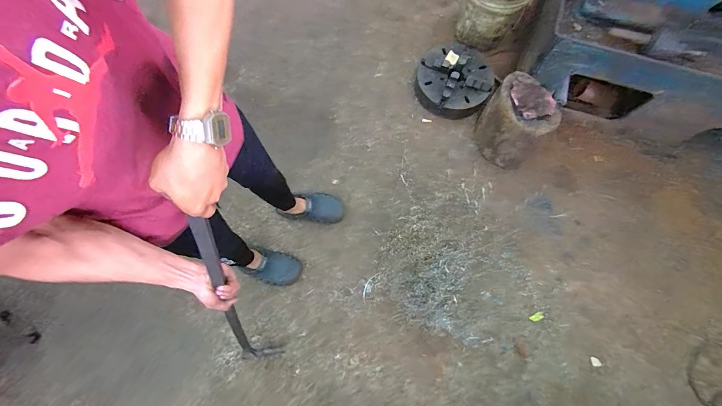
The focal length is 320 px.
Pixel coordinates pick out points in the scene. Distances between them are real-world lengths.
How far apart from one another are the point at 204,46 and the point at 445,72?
127.3 centimetres

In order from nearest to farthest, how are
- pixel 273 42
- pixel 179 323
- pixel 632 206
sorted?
pixel 179 323 < pixel 632 206 < pixel 273 42

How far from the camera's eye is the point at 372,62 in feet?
4.994

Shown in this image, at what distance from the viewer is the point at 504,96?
3.914 ft

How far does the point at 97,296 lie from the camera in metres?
1.195

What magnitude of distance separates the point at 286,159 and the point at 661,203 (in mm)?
1618

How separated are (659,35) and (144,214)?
1539 millimetres

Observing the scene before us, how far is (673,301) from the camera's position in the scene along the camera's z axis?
1.240m

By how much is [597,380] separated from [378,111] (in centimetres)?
137.8

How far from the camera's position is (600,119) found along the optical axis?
4.498ft

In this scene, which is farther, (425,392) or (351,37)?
(351,37)

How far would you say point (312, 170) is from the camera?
1372mm

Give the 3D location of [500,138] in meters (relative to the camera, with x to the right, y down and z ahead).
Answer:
(0.569, -0.261, 1.287)

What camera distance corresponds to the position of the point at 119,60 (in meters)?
0.315

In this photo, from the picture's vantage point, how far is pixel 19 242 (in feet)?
1.150

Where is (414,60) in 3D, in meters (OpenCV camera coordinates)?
(0.255, -0.675, 1.497)

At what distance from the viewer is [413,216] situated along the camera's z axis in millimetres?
1279

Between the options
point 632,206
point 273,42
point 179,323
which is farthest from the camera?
point 273,42

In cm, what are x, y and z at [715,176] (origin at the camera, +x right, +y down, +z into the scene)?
(152.0, -11.2, 135.6)

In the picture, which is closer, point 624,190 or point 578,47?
point 578,47

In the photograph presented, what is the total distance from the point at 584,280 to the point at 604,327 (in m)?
0.181

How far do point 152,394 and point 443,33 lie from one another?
1964mm

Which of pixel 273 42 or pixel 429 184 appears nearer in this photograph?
pixel 429 184
